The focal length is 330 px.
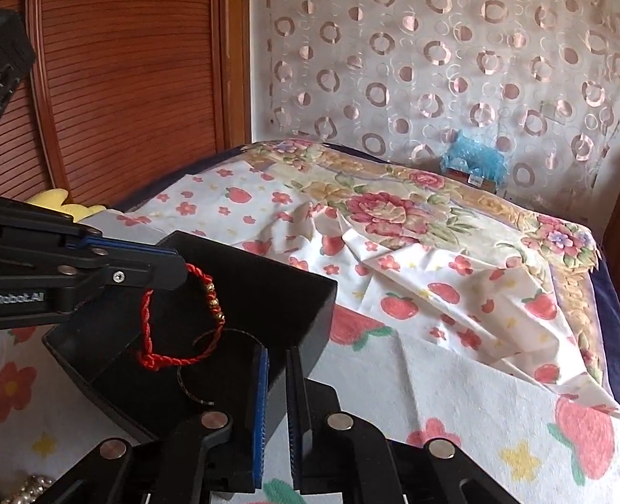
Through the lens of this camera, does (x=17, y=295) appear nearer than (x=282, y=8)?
Yes

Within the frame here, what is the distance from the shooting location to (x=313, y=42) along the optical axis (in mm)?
1731

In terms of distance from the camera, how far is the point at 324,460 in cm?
6.7

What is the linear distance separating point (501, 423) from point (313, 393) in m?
0.163

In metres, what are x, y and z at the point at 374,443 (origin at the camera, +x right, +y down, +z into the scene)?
(0.016, 0.045, 0.067)

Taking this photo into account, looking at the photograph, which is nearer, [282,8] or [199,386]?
[199,386]

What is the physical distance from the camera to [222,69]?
1093mm

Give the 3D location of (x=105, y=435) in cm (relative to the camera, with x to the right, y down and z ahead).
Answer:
(-12.1, 10.9, 14.4)

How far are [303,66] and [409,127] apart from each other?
0.758m

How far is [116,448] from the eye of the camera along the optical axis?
0.057m

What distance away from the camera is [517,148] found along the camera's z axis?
1.519 metres

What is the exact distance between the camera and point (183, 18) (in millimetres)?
845

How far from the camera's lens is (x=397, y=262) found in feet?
2.420

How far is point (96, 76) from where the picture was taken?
66.6cm

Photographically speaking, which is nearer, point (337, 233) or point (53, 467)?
point (53, 467)

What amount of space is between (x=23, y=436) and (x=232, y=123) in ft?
4.494

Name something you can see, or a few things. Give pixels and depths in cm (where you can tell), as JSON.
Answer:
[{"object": "red braided bracelet", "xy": [145, 321]}, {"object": "open black box", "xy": [272, 290], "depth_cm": 20.4}, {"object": "wooden wardrobe", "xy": [118, 52], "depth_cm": 69.7}]

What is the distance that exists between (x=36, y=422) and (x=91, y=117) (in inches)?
34.01
